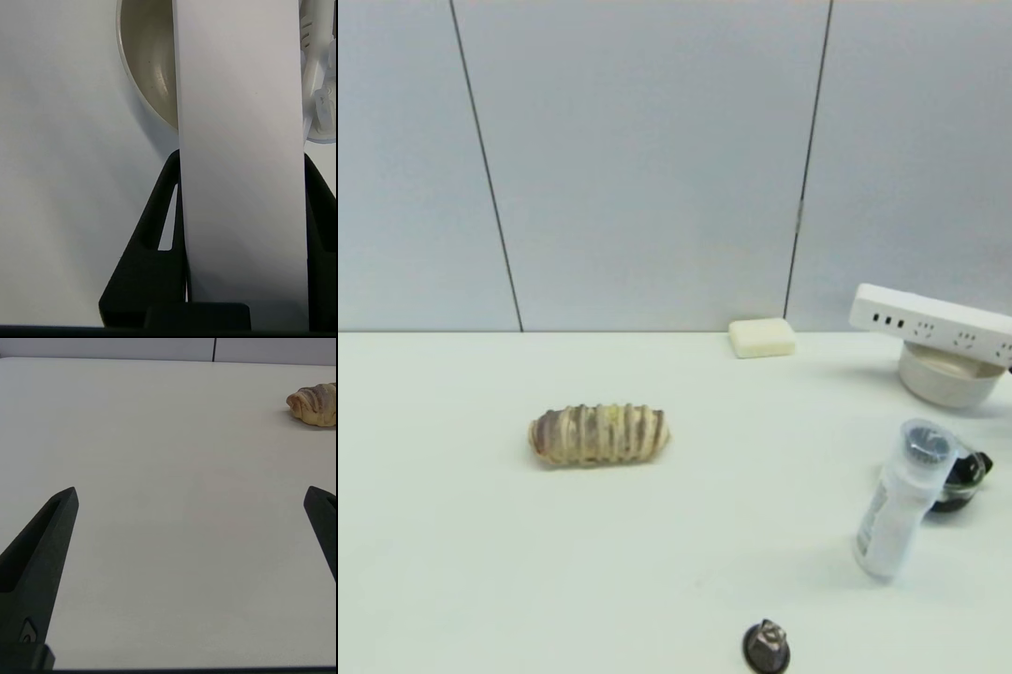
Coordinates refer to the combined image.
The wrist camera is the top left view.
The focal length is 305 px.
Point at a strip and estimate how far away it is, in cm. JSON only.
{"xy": [241, 116], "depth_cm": 7.9}
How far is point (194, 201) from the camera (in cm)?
8.1
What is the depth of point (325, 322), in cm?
6.9
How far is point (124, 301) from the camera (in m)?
0.07
